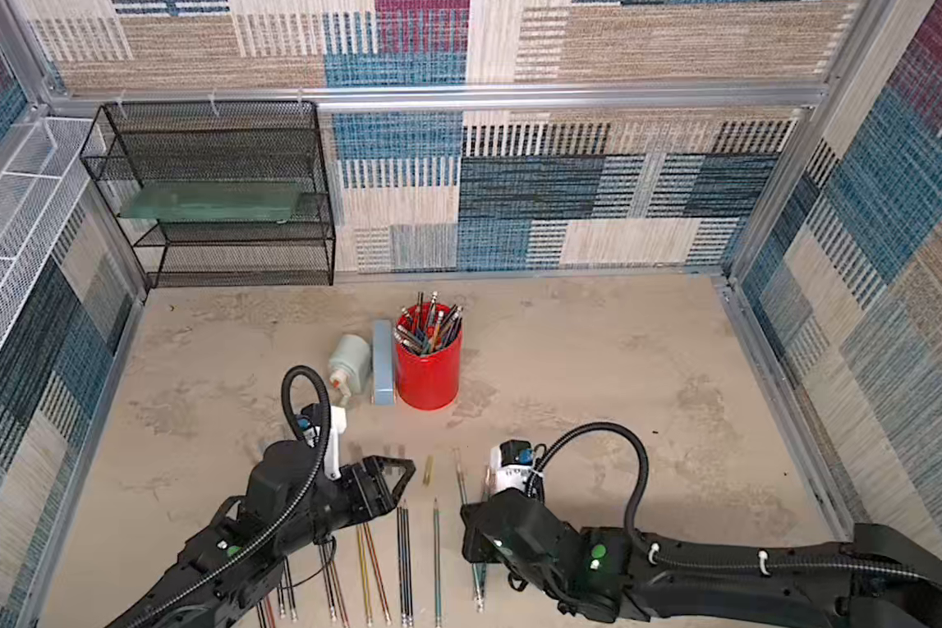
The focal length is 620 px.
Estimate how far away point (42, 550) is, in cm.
94.2
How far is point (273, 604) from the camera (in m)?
0.845
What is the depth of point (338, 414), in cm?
75.8
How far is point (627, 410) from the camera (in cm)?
103.1
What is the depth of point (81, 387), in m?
1.064
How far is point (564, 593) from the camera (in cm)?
61.6
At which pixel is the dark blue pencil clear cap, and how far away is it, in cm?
(402, 529), 90.6 cm
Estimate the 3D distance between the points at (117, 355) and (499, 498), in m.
0.853
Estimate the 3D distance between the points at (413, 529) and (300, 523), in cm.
29.1
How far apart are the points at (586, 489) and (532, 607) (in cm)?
20.1
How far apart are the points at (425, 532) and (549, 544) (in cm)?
31.5
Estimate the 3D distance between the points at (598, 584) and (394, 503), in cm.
23.3
